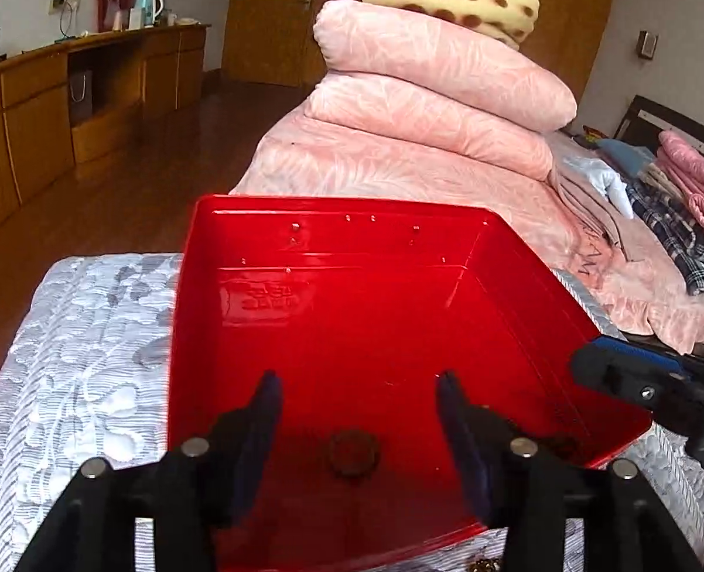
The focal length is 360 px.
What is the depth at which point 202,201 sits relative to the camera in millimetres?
229

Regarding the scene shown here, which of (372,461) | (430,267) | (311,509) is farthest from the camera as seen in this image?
(430,267)

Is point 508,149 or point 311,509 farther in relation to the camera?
point 508,149

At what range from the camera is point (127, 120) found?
148.4cm

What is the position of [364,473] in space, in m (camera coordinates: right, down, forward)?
(0.006, 0.101, 0.175)

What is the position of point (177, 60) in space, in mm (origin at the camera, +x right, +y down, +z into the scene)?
(-1151, -1485, 1822)

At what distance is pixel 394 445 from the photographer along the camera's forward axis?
0.627 feet

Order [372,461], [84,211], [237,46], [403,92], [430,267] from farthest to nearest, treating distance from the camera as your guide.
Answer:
[237,46]
[84,211]
[403,92]
[430,267]
[372,461]

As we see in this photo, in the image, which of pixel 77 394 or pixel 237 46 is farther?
pixel 237 46

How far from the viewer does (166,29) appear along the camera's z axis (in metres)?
1.521

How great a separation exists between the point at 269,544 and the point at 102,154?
1914 millimetres

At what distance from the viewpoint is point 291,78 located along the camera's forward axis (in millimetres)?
3277

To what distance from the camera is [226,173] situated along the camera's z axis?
1.513 meters

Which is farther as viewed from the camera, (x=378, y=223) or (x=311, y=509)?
(x=378, y=223)

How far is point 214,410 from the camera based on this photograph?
0.185m

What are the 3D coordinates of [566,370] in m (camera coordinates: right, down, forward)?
(0.157, 0.061, 0.225)

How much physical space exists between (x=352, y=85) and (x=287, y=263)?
0.639m

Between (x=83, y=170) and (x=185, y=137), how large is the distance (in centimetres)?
64.1

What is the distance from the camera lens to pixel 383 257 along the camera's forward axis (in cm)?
31.0

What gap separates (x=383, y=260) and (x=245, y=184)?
469 millimetres

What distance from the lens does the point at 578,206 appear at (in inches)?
29.48

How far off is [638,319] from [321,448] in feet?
3.172

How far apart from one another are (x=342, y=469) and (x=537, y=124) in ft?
2.919
